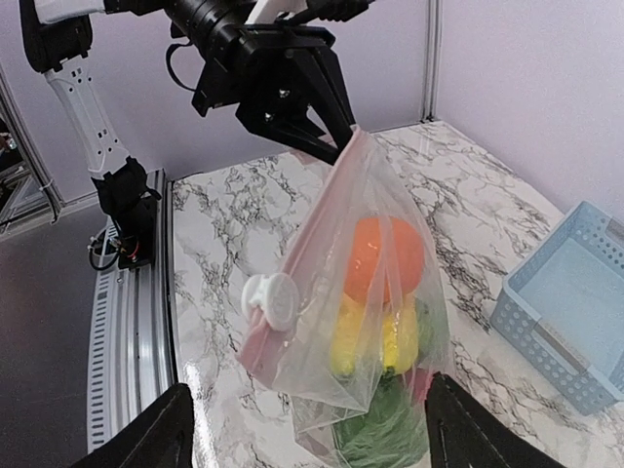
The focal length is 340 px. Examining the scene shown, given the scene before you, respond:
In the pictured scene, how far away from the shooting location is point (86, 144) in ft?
1.400

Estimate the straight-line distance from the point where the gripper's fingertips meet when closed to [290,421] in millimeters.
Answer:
281

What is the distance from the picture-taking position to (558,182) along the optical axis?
53.0 cm

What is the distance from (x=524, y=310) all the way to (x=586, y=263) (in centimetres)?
26.2

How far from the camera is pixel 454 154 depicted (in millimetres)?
691

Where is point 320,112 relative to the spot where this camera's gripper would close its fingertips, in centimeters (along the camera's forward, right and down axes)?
(9.7, 0.8, -12.2)

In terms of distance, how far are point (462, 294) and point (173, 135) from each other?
2.195 feet

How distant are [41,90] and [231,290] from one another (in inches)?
23.82

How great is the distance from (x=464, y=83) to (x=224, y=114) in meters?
0.586

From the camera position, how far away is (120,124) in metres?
0.648

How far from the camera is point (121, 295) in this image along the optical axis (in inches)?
18.78

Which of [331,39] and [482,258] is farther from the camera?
[482,258]

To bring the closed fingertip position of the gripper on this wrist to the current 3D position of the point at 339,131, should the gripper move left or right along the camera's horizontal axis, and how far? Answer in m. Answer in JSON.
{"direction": "right", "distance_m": 0.020}

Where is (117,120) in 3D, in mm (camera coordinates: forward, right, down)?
(640, -413, -245)

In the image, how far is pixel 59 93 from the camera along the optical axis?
367 millimetres

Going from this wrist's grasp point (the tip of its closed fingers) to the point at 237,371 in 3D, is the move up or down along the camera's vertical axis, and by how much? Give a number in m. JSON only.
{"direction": "down", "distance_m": 0.118}

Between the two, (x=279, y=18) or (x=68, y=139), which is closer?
(x=279, y=18)

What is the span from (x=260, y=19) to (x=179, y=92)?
0.561m

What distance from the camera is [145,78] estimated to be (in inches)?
24.04

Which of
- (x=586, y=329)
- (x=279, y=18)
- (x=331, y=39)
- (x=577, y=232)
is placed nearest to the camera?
(x=279, y=18)

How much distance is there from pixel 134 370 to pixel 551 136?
0.809m

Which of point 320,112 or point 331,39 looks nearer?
point 320,112

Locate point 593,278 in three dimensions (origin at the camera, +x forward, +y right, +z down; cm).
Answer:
(39.9, 46.6, 7.6)

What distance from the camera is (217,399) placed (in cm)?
35.1

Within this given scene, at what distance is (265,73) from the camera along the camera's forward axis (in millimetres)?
188

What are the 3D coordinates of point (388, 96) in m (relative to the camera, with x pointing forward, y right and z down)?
(0.827, 0.225, -0.359)

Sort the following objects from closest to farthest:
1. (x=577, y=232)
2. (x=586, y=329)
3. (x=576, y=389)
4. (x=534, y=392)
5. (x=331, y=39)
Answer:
(x=331, y=39) < (x=576, y=389) < (x=534, y=392) < (x=586, y=329) < (x=577, y=232)
